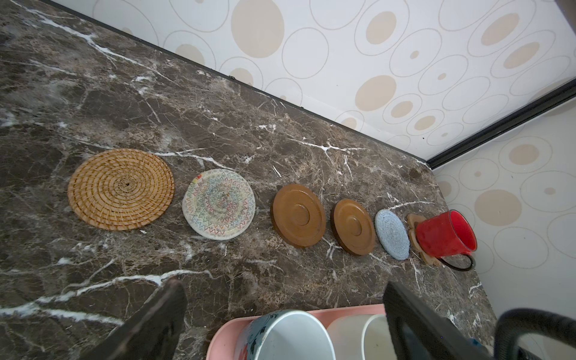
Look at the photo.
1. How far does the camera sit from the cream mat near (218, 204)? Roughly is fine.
roughly 0.30 metres
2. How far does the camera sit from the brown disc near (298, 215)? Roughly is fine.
roughly 0.36 metres
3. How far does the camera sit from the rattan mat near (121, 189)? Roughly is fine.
roughly 0.25 metres
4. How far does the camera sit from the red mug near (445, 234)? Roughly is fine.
roughly 0.44 metres
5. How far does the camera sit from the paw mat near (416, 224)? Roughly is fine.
roughly 0.52 metres
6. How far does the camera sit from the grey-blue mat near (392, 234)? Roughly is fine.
roughly 0.46 metres
